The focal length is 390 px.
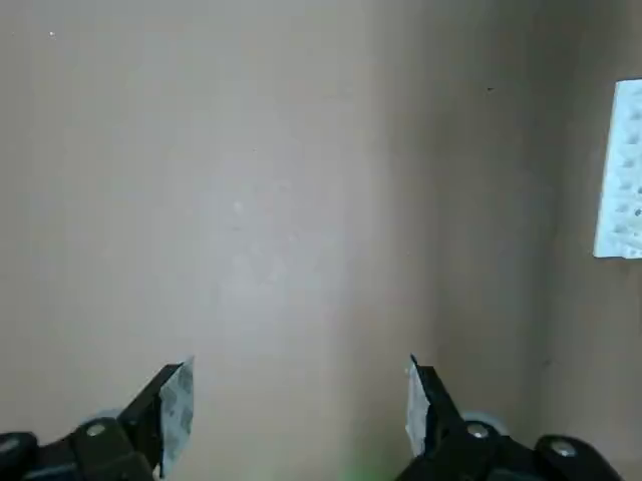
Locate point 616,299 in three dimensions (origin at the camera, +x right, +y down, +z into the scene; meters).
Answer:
(0.407, 0.074, 0.535)

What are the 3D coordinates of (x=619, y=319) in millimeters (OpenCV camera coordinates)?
(417, 103, 543)

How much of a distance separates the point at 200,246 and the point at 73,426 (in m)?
0.389

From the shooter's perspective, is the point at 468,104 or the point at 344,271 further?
the point at 344,271

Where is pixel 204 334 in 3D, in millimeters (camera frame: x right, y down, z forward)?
(-175, 130, 574)

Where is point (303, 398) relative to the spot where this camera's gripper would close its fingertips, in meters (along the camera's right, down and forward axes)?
(-0.021, 0.184, 0.441)

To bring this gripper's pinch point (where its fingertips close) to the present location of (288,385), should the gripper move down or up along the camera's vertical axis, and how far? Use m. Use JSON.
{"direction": "down", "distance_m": 0.162}

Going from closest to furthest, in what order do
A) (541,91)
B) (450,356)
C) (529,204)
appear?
(541,91) < (529,204) < (450,356)

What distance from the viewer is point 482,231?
1.698 feet

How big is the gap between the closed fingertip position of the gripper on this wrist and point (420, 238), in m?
0.398

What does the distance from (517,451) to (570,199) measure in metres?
0.501

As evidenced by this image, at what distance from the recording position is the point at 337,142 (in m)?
0.494

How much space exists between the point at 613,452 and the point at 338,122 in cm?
65.3

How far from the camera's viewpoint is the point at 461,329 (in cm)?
55.6

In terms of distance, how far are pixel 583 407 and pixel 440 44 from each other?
1.837 feet

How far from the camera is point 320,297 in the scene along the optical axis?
55.1 cm

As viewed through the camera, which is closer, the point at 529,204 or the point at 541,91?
the point at 541,91

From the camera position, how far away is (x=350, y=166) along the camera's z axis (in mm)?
502

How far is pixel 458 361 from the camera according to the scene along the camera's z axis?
1.869ft

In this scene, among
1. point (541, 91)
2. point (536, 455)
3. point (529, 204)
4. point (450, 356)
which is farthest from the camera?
point (450, 356)

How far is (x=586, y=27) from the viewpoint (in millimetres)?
449

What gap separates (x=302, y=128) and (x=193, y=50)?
162 mm

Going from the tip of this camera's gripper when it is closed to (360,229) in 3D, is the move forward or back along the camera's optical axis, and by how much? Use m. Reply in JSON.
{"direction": "forward", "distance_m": 0.367}

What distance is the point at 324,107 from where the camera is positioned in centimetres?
48.3

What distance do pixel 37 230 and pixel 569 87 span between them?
722 mm

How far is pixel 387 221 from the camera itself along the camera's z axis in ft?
1.703

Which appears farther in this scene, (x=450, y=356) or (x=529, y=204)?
(x=450, y=356)
